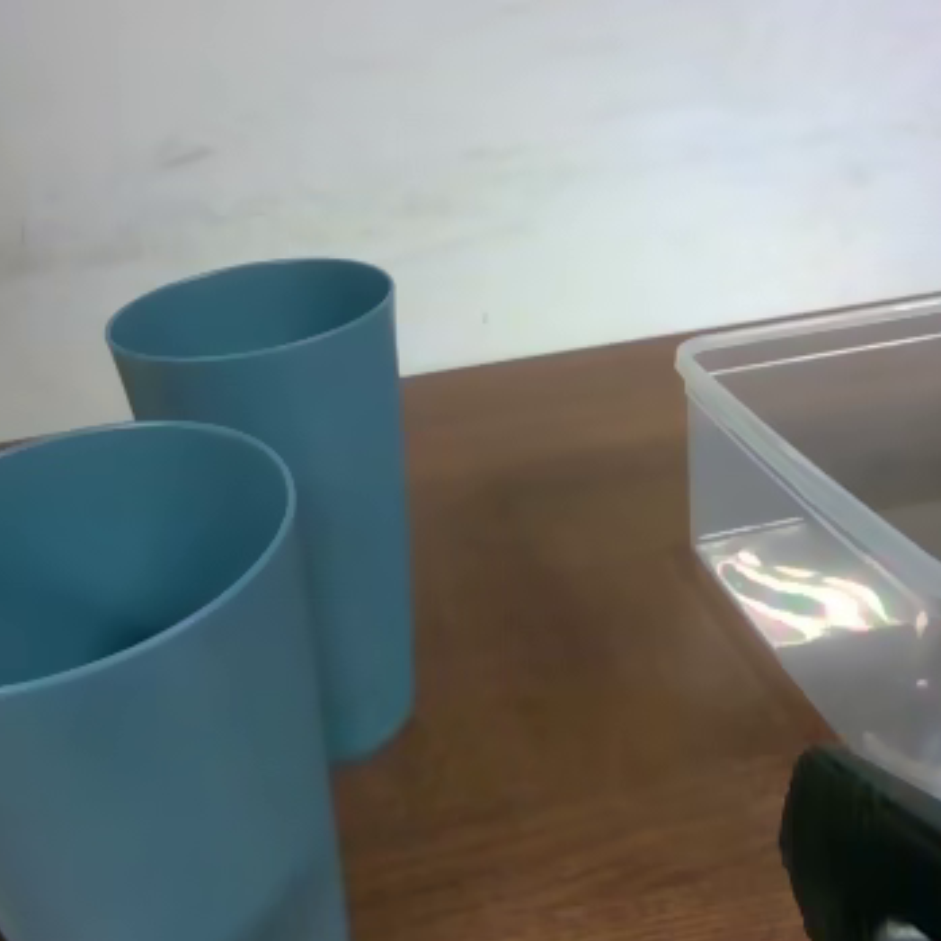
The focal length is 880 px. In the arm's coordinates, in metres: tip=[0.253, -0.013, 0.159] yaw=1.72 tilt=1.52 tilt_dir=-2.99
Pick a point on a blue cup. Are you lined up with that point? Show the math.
Blue cup: at (93, 705)
Spot straight below the gripper: below the picture
Gap right in the picture ≈ -0.049 m
Gap up in the picture ≈ 0.042 m
Picture right, in the arm's axes = (cos(yaw), sin(yaw)) = (cos(1.72), sin(1.72)) = (-0.149, 0.989)
Picture up, in the arm's axes = (-sin(yaw), cos(yaw)) = (-0.989, -0.149)
Move = gap right * picture right + gap up * picture up = -0.049 * (-0.149, 0.989) + 0.042 * (-0.989, -0.149) = (-0.034, -0.055) m
Target = tip + move = (0.253, -0.013) + (-0.034, -0.055) = (0.219, -0.068) m
Distance to move = sqrt((-0.034)^2 + (-0.055)^2) = 0.065 m
Lined up (within 0.02 m)? 0.065 >= 0.02, so no
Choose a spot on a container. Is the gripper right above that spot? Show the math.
Container: at (858, 513)
Spot straight below the gripper: below the picture
Gap right in the picture ≈ 0.137 m
Gap up in the picture ≈ 0.156 m
Picture right, in the arm's axes = (cos(yaw), sin(yaw)) = (cos(1.72), sin(1.72)) = (-0.149, 0.989)
Picture up, in the arm's axes = (-sin(yaw), cos(yaw)) = (-0.989, -0.149)
Move = gap right * picture right + gap up * picture up = 0.137 * (-0.149, 0.989) + 0.156 * (-0.989, -0.149) = (-0.175, 0.112) m
Target = tip + move = (0.253, -0.013) + (-0.175, 0.112) = (0.078, 0.099) m
Distance to move = sqrt((-0.175)^2 + 0.112^2) = 0.208 m
Lined up (within 0.02 m)? 0.208 >= 0.02, so no
